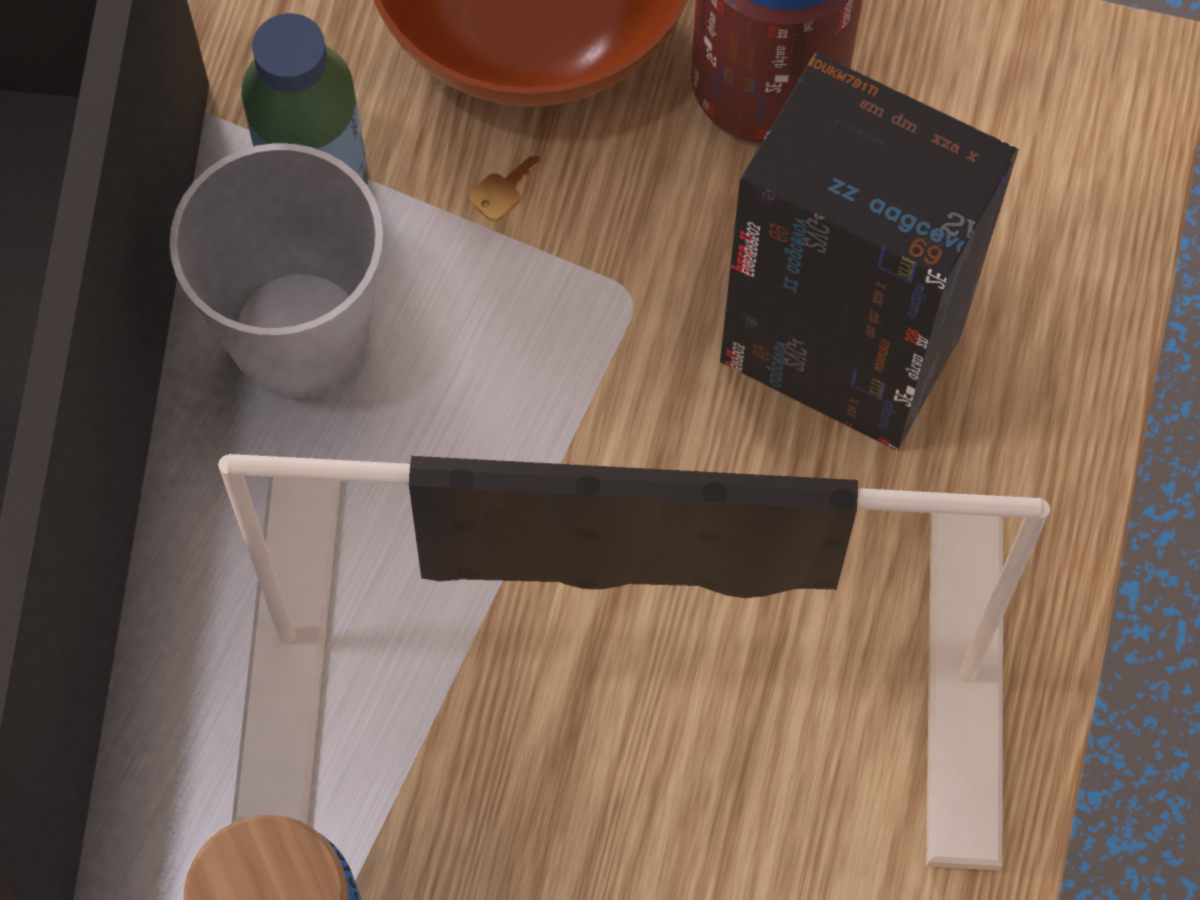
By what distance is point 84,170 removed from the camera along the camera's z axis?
104.7cm

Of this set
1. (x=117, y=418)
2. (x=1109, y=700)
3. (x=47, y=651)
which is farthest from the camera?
(x=1109, y=700)

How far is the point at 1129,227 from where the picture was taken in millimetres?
1229

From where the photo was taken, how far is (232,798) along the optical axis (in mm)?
1131

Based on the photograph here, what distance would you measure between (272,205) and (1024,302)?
1.097 feet

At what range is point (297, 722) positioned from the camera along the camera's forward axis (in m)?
1.130

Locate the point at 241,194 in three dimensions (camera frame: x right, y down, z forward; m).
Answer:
(-0.151, -0.108, 1.152)

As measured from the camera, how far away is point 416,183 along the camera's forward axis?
1236 millimetres

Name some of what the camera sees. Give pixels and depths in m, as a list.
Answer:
- key (501, 191): 1.232 m
- box (859, 248): 1.040 m

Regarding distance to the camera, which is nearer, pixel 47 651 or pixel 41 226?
pixel 47 651

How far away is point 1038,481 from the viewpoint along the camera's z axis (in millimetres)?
1184

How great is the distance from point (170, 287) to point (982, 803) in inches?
16.41

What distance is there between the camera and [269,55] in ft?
3.685

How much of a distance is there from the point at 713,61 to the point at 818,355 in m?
0.146

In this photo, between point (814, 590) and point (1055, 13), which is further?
point (1055, 13)

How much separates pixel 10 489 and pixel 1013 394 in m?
0.446

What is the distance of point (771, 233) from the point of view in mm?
1067

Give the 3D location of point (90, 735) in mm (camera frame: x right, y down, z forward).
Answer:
(-209, 117, 1120)
